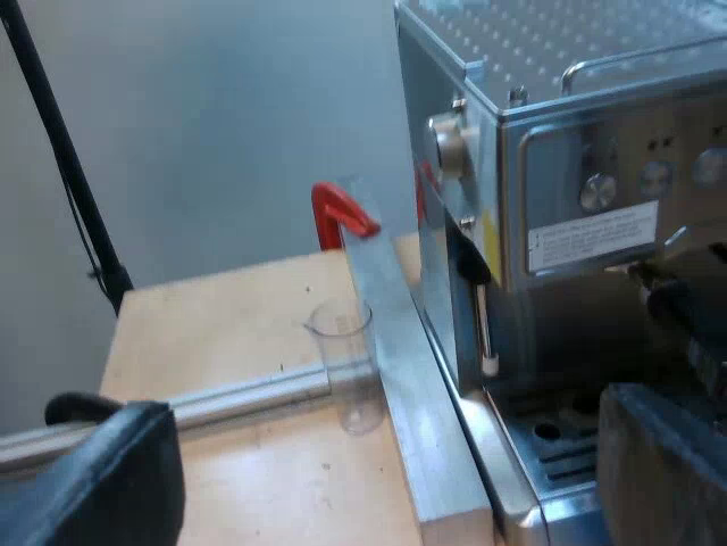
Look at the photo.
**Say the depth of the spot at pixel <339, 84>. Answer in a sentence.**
Looking through the camera, the spot at pixel <339, 84> is about 126 centimeters away.

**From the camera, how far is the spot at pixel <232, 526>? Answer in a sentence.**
Looking through the camera, the spot at pixel <232, 526> is about 56 centimeters away.

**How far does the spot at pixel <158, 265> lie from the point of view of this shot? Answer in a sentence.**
The spot at pixel <158, 265> appears at a camera distance of 137 centimeters.

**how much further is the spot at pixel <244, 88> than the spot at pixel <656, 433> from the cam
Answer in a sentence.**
Behind the spot at pixel <656, 433>, at a greater camera distance, sits the spot at pixel <244, 88>, by 113 centimeters.

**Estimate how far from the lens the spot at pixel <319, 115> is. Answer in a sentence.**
The depth at the spot at pixel <319, 115> is 129 centimeters.

